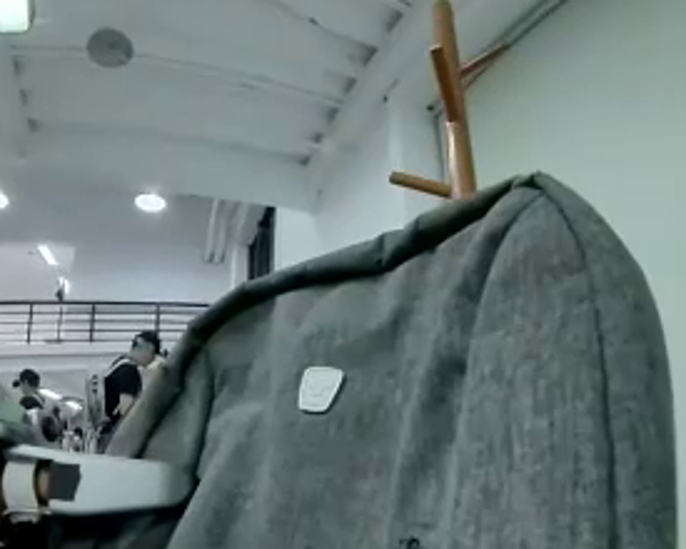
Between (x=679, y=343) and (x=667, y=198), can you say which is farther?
(x=667, y=198)

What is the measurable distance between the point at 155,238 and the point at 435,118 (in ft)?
21.915

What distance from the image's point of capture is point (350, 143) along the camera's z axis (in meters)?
2.422

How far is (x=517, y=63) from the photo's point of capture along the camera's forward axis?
1451 mm

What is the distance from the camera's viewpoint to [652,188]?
82.6cm

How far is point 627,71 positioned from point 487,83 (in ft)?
2.361

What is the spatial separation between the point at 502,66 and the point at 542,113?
16.36 inches

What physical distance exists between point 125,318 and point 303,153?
578.6 cm

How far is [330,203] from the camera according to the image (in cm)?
260.6

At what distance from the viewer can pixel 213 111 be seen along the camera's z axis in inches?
96.24

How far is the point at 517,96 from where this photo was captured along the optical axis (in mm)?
1419

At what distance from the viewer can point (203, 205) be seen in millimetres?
7064

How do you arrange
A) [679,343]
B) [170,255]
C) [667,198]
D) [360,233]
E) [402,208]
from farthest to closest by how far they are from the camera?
[170,255] → [360,233] → [402,208] → [667,198] → [679,343]

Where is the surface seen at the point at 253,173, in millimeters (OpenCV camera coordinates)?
(-630, -705, 2807)

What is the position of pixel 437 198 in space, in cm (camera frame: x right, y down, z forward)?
(42.0, -36.3, 175.4)

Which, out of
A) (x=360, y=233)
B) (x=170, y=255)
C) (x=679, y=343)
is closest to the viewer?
(x=679, y=343)

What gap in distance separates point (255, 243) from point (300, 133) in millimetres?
4876

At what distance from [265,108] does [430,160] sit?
3.858ft

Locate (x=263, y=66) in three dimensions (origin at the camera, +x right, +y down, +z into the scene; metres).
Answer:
(-0.478, -1.153, 2.166)

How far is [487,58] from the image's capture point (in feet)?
5.274

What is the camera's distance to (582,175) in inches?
41.86

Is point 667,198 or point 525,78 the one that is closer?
point 667,198

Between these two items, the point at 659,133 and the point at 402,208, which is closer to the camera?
the point at 659,133
